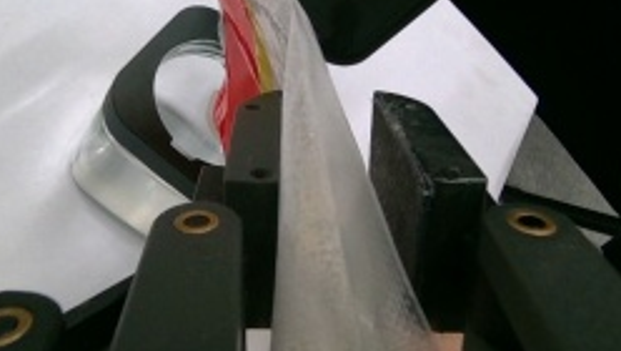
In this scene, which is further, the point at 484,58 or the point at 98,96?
the point at 484,58

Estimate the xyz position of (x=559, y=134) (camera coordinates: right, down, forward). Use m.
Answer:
(0.573, -0.098, 1.287)

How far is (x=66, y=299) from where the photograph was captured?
239 mm

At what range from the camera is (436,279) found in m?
0.088

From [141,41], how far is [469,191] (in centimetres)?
25.7

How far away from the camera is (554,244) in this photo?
0.242ft

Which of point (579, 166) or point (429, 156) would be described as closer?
point (429, 156)

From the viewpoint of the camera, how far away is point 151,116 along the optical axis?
19.7cm

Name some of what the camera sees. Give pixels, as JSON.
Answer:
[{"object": "clear bag", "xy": [334, 244]}]

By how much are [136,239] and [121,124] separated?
0.292 ft

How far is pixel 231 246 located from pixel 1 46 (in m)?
0.242

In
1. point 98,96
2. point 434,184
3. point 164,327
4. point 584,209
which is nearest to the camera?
point 164,327

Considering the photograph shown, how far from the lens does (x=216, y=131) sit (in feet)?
0.982

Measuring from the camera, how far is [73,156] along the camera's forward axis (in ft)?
0.847

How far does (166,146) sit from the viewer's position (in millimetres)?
197

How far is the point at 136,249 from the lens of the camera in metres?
0.262

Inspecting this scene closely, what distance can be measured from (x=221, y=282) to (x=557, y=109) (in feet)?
4.190

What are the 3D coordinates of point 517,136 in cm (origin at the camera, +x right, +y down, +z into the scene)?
(16.9, -3.3, 45.8)
